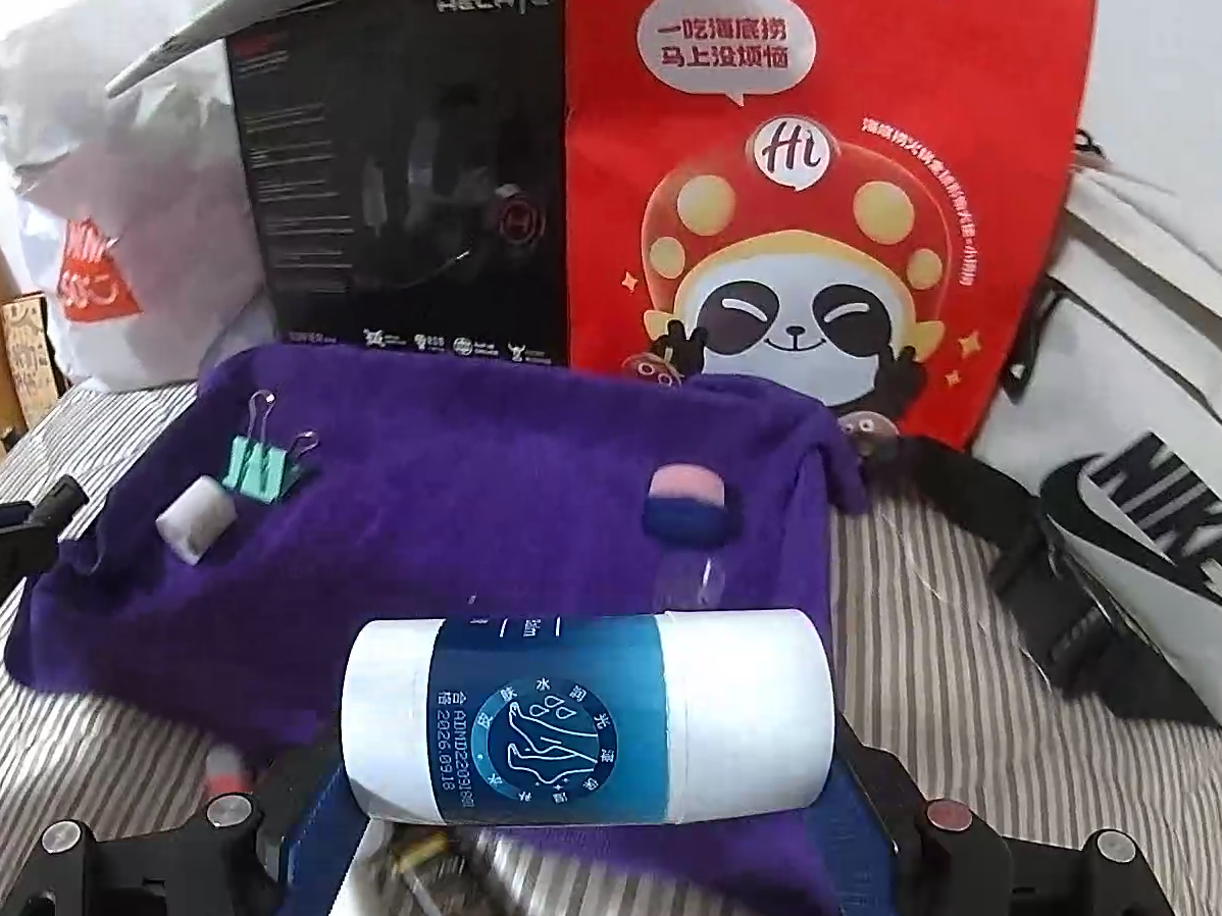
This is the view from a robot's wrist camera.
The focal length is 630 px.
What's the camera depth reading for the red panda bag at (823, 116)? Give it in inches.
=> That's 8.3 in.
Estimate the distance that separates the blue label at (546, 710) and the white Nike bag at (1124, 429). Give it in inches.
=> Close to 11.3 in.
Looking at the picture, what's the actual width of the blue label at (546, 710)? Give it in inches.
=> Just about 1.3 in.
Which of the blue label at (546, 710) and the white Nike bag at (1124, 429) is at the front, depth-wise?
=> The blue label, I think.
